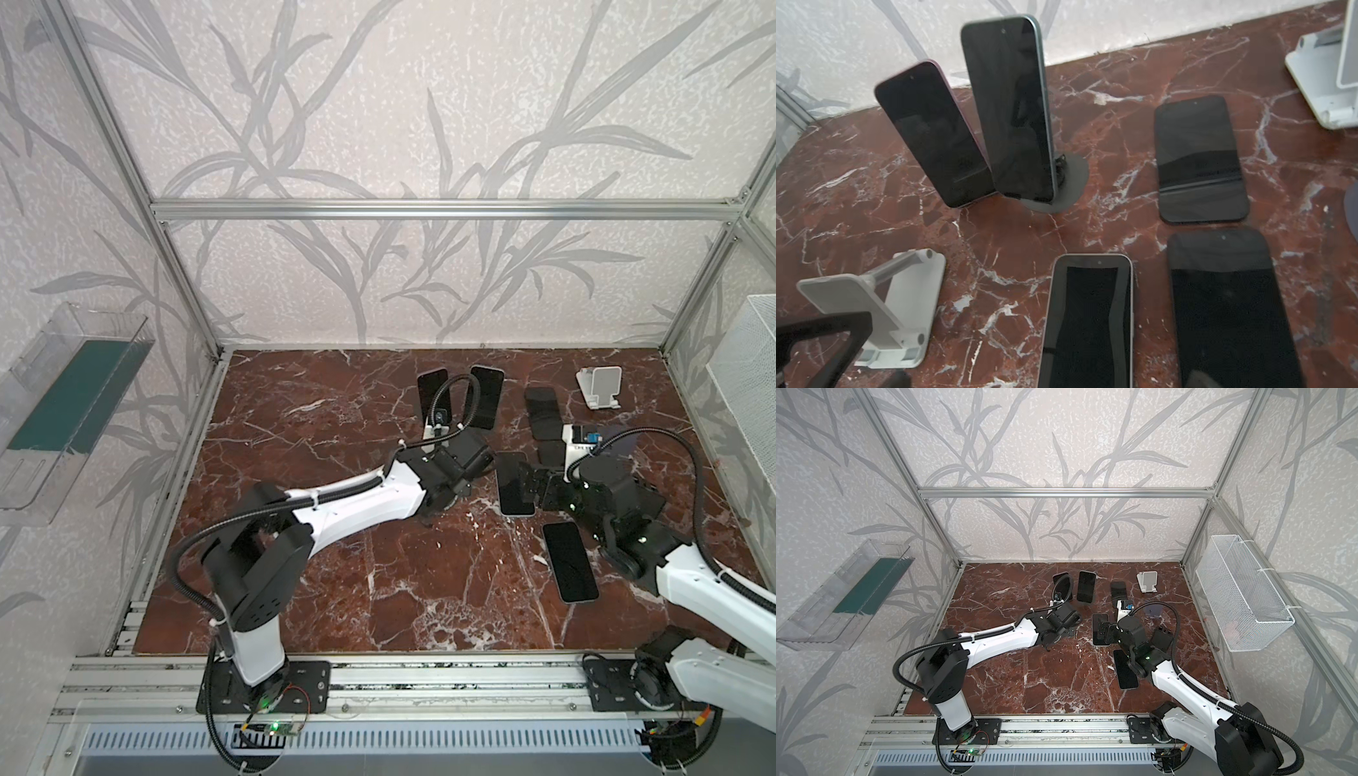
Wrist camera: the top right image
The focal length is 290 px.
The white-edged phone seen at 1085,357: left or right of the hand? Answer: right
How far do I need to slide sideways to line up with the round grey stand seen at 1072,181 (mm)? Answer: right 35 millimeters
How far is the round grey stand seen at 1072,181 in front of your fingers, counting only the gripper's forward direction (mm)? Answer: 253 millimeters
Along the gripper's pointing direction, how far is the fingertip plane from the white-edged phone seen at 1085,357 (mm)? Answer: 96 millimeters
